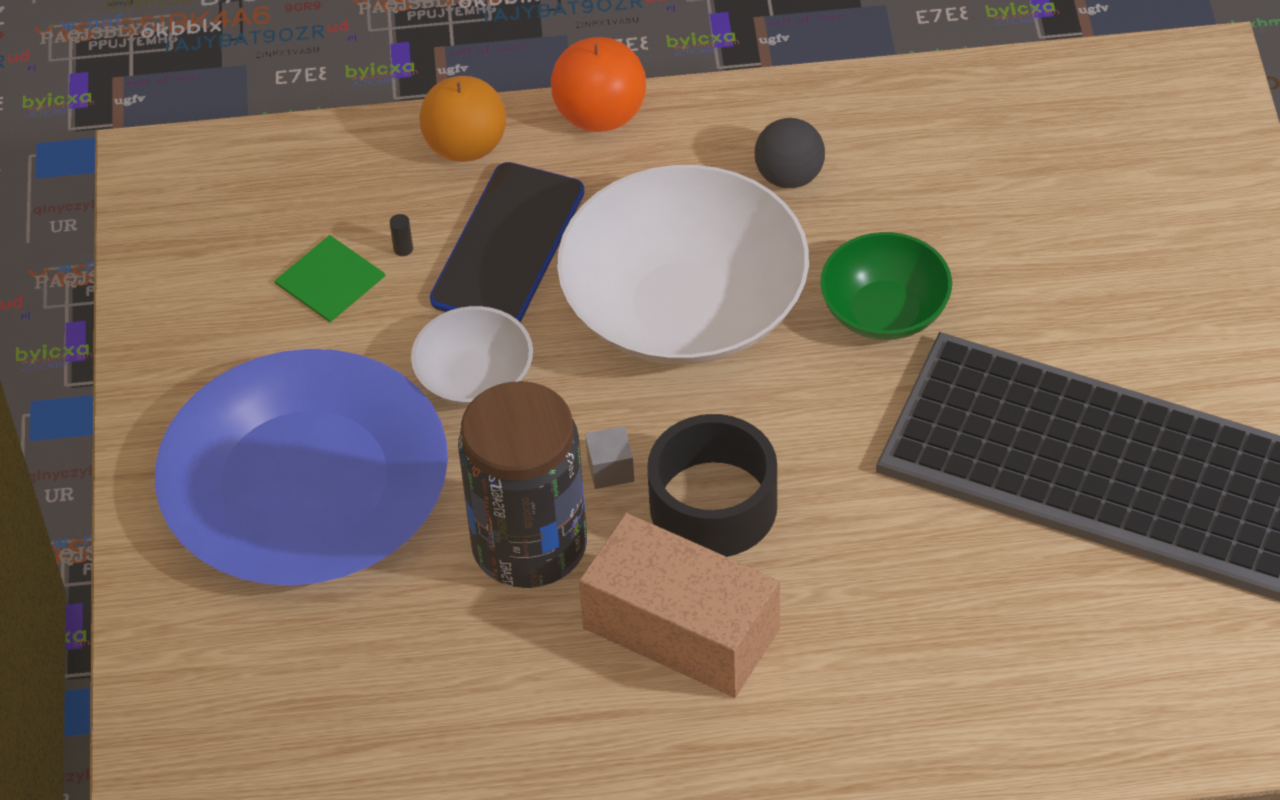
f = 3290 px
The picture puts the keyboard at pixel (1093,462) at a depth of 2.33 m.
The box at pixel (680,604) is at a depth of 2.21 m.
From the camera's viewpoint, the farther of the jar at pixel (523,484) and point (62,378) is point (62,378).
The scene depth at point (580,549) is 2.29 m.
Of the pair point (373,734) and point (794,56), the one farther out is point (794,56).
